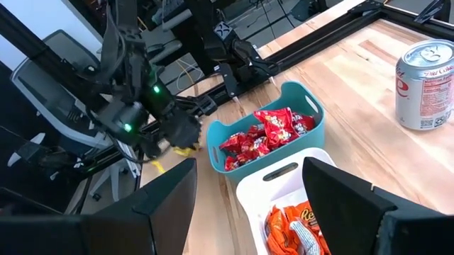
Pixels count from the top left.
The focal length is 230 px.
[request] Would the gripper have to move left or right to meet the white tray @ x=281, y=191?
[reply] right
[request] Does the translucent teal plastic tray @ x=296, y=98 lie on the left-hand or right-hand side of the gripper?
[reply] right
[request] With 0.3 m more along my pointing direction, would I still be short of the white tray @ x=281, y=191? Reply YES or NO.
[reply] NO
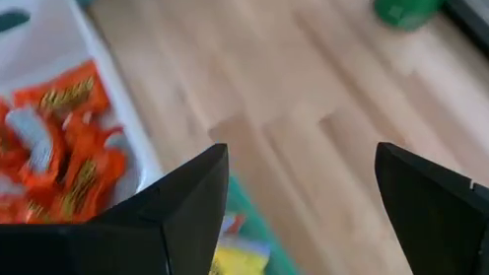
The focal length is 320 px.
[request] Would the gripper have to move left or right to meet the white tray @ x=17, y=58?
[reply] left
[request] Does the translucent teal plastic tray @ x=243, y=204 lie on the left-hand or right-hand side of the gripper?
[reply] left
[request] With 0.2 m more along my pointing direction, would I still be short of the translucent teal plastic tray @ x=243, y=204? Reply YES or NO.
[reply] NO
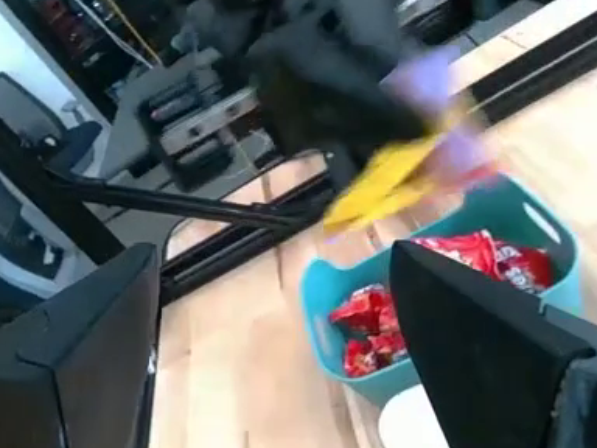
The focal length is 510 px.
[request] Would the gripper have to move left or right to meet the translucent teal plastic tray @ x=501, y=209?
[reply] right
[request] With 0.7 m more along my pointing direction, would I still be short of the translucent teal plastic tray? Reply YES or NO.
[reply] NO
